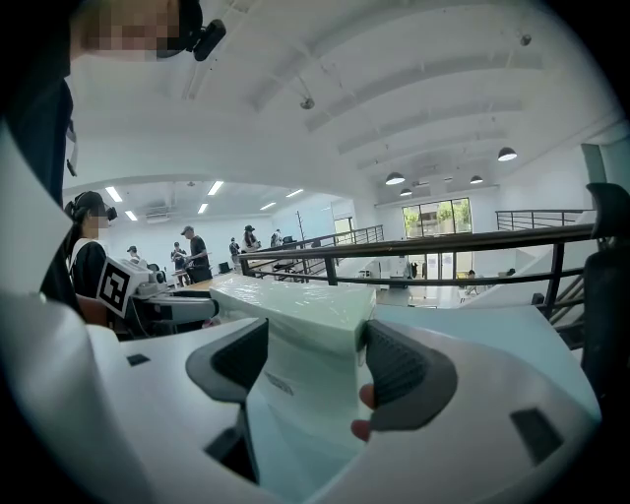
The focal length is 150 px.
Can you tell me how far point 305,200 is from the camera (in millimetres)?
5815

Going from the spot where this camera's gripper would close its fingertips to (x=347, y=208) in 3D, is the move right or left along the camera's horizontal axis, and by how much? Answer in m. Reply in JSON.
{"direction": "right", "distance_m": 1.182}

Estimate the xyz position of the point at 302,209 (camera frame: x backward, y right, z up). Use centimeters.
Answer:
(-590.2, -55.8, 158.7)

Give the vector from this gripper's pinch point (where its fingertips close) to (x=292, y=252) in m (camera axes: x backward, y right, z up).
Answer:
(-1.171, -0.197, 0.018)

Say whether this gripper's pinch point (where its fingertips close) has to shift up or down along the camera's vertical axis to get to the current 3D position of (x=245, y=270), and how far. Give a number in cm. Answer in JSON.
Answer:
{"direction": "down", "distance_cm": 25.2}

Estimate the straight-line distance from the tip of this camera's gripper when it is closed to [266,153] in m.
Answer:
3.004

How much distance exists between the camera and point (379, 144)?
3.840m

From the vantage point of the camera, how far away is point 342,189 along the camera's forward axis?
447.3 centimetres

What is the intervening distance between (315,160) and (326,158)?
553 millimetres

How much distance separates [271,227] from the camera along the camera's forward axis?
20.233 feet

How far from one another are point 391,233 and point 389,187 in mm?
2129

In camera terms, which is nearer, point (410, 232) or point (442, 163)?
point (442, 163)

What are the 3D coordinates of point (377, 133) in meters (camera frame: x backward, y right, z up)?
(-3.354, 1.682, 3.178)

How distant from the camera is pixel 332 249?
3.340 feet

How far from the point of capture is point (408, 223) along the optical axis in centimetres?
606.8

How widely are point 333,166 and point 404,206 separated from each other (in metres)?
3.904

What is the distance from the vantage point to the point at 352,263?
14.550 feet

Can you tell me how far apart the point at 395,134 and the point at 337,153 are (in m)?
1.838

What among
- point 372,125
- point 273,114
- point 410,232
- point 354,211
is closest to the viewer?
point 273,114

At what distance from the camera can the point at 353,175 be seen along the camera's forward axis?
5.183m

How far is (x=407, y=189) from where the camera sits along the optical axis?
218.06 inches

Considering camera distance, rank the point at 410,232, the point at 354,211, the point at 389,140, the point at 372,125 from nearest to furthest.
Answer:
the point at 372,125 → the point at 389,140 → the point at 354,211 → the point at 410,232

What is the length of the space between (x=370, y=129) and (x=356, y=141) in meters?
0.549

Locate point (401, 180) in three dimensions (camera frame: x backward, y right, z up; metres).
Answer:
(-3.395, 2.201, 1.767)

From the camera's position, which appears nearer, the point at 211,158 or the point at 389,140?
the point at 211,158

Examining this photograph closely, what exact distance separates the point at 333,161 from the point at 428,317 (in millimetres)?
4635

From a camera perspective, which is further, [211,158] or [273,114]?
[273,114]
